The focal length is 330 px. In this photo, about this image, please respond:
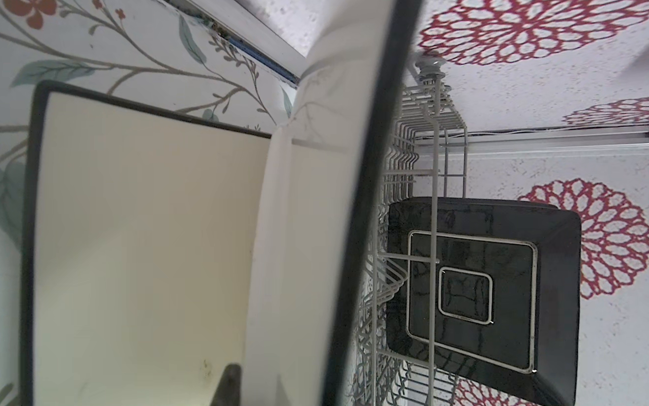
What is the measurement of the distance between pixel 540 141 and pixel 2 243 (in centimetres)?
82.0

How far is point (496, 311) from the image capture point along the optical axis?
1.471 feet

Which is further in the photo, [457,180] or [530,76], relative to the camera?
[457,180]

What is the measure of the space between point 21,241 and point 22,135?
0.112 ft

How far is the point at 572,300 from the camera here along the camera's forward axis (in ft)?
1.372

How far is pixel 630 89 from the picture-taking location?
49.4 centimetres

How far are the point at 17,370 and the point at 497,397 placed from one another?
87.4 cm

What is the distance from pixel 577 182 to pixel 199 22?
76.9 cm

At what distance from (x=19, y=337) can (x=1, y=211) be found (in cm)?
4.1

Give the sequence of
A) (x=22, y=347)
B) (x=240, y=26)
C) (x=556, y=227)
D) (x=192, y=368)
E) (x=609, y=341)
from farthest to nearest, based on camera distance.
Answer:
(x=609, y=341) > (x=556, y=227) > (x=240, y=26) > (x=192, y=368) > (x=22, y=347)

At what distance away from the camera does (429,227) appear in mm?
500

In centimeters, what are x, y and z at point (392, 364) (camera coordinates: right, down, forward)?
(10.7, 25.3, 59.3)

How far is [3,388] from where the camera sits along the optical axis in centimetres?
9.7

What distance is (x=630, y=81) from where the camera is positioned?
467 mm

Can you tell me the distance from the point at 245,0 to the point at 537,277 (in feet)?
1.351

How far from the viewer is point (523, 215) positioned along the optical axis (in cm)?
43.8

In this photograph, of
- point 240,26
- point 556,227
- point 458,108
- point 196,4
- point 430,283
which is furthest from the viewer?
point 458,108

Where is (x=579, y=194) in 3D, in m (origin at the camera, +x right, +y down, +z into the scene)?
(0.470, -0.017, 0.719)

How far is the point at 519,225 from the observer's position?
0.438m

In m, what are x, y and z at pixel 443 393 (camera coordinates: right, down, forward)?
(0.254, 0.396, 0.809)

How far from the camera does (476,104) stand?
554 mm

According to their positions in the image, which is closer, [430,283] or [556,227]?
[556,227]

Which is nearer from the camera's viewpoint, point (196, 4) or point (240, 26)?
point (196, 4)
